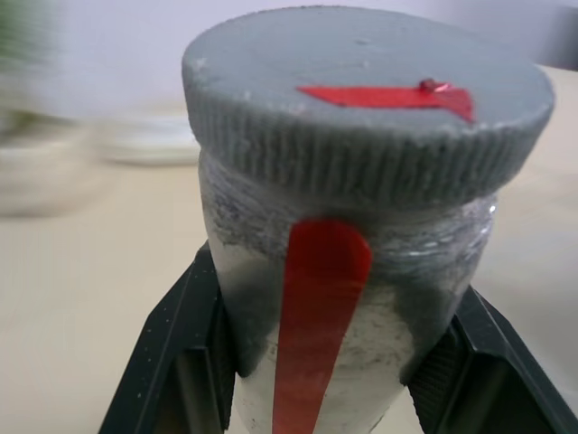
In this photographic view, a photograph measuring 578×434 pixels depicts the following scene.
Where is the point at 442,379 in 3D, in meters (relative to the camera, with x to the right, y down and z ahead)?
(0.027, 0.029, 0.063)

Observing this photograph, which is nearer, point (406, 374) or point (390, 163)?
point (390, 163)

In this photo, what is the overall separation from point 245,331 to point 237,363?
14 mm

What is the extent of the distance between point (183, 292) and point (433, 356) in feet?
0.16

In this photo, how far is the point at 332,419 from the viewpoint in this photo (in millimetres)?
72

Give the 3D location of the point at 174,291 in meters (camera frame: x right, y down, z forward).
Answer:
(-0.021, 0.014, 0.066)

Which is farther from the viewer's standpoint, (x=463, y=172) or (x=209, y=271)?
(x=209, y=271)

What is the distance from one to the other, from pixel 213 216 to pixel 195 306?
18mm

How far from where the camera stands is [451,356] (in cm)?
6.1

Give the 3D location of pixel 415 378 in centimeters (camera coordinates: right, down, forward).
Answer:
(2.6, 3.2, 7.1)

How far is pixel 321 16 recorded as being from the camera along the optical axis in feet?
0.21

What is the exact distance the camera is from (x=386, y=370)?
62 mm

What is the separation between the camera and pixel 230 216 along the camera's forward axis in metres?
0.06

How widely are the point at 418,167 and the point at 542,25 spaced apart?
3.596 ft

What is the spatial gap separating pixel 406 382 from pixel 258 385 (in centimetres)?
3.0

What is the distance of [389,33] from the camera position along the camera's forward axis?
0.203 feet

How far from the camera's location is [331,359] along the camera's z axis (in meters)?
0.06

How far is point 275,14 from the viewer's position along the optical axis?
0.213 feet

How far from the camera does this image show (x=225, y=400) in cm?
6.7
